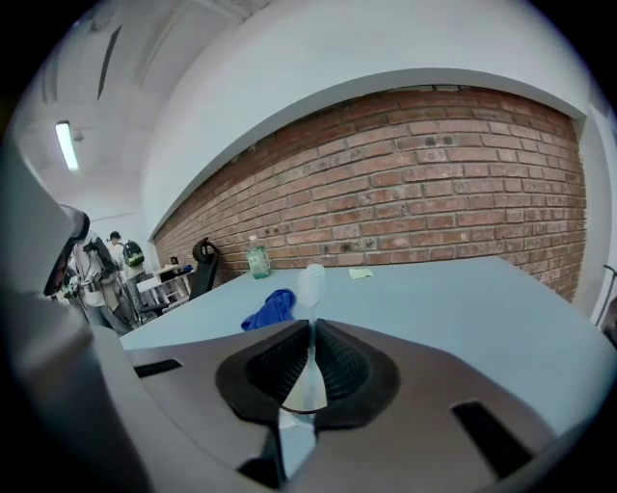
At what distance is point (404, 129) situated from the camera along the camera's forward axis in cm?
40.2

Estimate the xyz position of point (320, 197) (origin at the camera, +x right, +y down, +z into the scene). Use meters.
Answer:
(0.042, -0.214, 0.607)

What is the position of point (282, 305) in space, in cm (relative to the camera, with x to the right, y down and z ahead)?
(-7.2, 15.1, 36.0)

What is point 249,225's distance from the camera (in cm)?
82.7

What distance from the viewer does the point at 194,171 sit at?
761 mm

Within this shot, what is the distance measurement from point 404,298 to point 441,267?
24.6 centimetres

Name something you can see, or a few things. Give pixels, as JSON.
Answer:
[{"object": "toothbrush", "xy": [310, 281]}]

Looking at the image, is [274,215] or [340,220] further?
[274,215]

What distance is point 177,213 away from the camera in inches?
50.95

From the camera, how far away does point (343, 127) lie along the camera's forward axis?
0.490 m

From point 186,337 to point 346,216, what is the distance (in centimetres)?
68.7

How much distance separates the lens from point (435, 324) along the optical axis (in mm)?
215

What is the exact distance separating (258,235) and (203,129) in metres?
0.787

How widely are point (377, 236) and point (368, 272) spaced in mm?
151

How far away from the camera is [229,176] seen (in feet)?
2.653

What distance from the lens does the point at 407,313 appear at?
27.3cm

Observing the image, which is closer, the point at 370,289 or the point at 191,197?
the point at 370,289
